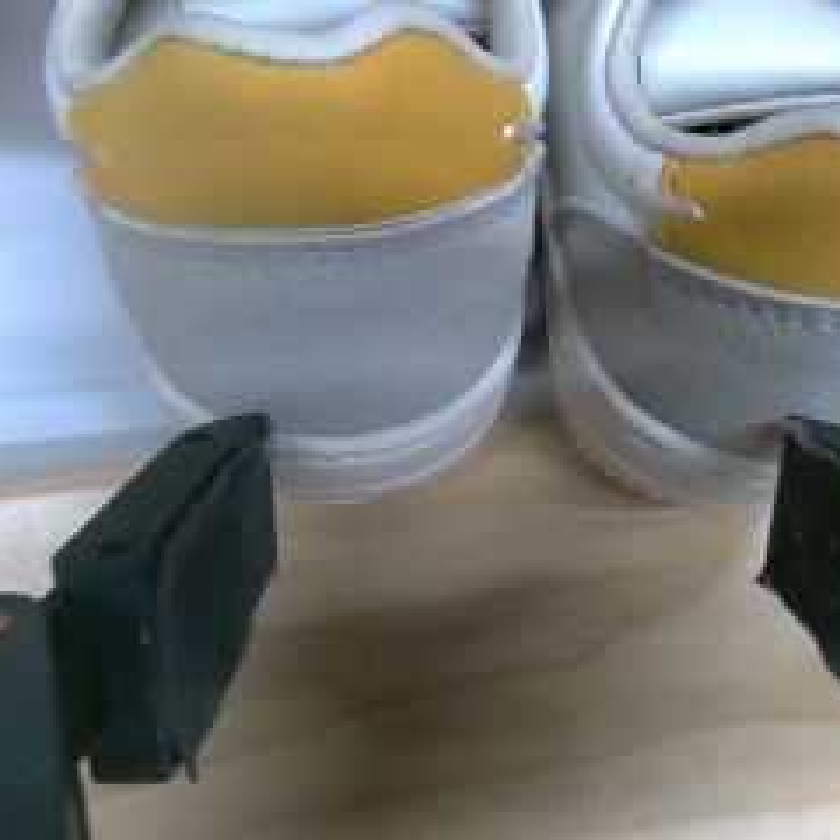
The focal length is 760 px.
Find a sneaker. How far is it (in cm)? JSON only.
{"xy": [306, 134], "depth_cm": 6.6}
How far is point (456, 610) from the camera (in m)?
0.131
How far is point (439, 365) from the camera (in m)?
0.092
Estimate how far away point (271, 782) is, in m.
0.117
